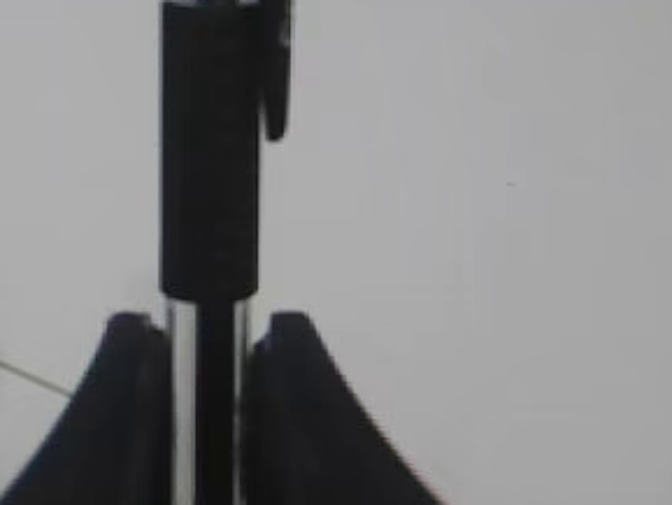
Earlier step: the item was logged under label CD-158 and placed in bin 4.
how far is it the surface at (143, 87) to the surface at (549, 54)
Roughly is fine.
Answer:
21 centimeters
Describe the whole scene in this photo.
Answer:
A pen with a black cap and a clear barrel is held upright between two dark gripper fingers. Behind it is a plain, pale grey surface with a tiny dark speck on the right. A thin line runs in from the left edge near the bottom.
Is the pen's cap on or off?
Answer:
The cap is on the pen.
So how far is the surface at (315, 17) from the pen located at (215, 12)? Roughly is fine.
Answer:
52 centimeters
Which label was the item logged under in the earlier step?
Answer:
CD-158
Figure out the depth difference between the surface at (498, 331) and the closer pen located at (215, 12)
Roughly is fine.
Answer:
34 centimeters
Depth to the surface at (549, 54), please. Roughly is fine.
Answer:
60 centimeters
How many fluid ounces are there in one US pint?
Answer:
16 fluid ounces
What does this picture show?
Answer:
It shows a black-capped pen between the dark fingers of a gripper, against a plain light grey background.
